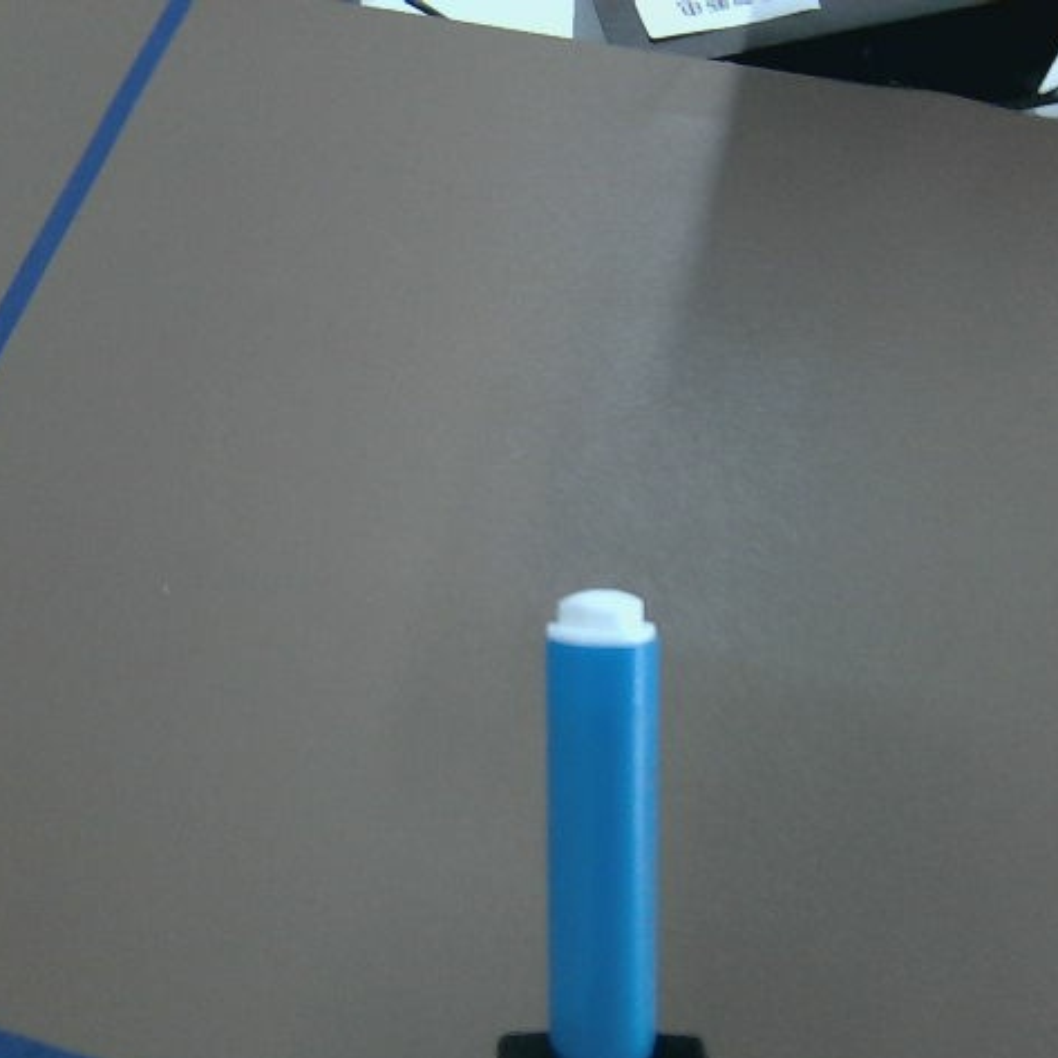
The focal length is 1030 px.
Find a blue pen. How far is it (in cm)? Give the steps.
Location: (602, 649)
Edge pixels: (549, 832), (656, 832)
Span in the image = 656 - 549 = 107 px
Real span ~ 1.5 cm
Distance = focal length * real span / span in the image = 1030 * 1.5 / 107 = 14.4 cm
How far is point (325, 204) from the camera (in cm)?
40.4
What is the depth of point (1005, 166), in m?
0.39
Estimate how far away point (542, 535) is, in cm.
34.4
